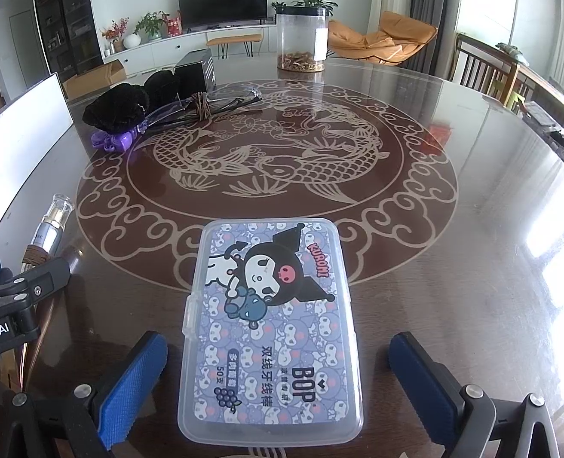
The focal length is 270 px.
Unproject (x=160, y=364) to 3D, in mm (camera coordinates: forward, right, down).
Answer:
(96, -53, 58)

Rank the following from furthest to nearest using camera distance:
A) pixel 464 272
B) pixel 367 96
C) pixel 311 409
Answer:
pixel 367 96
pixel 464 272
pixel 311 409

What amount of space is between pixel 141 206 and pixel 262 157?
4.01 inches

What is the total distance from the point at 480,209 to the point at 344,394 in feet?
0.659

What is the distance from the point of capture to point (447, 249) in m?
0.151

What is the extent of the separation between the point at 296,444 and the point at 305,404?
0.015 meters

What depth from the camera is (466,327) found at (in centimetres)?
11.5

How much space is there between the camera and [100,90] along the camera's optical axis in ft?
1.468

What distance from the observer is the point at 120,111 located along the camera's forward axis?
0.618 feet

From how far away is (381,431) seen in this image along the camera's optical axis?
0.277 ft

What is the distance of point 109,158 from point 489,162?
425mm

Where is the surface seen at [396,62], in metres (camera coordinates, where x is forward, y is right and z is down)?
(1.612, 0.871, -1.313)

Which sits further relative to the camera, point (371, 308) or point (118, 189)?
point (118, 189)

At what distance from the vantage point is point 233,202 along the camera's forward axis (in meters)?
0.174

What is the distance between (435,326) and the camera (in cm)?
11.7

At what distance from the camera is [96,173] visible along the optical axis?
209 mm

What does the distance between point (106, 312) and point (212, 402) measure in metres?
0.093

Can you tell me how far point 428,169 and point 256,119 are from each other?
17.4 cm

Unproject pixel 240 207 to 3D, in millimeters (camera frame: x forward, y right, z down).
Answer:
(171, -27, -14)

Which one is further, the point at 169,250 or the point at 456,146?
the point at 456,146

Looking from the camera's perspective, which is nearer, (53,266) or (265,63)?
(53,266)

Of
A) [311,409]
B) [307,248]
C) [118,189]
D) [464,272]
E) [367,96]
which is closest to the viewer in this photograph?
[311,409]

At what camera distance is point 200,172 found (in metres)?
0.198
